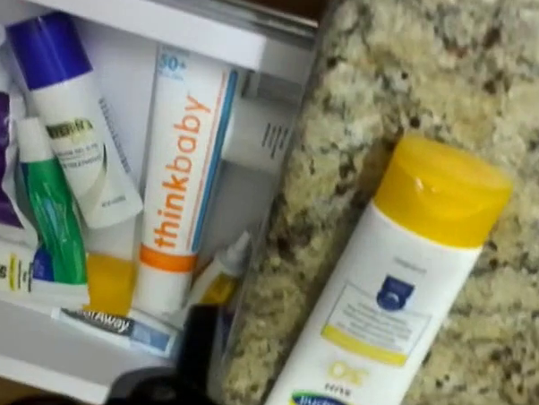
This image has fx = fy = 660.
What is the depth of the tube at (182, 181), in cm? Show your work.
Real size: about 3.9 cm
Endpoints: (146, 178), (212, 185)
Size in the image = sqrt((212 - 146)^2 + (185 - 178)^2) = 66 px
Distance = focal length * real size / size in the image = 660 * 3.9 / 66 = 39.0 cm
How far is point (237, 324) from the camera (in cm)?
30.5
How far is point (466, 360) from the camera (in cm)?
29.2
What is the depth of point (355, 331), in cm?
26.4
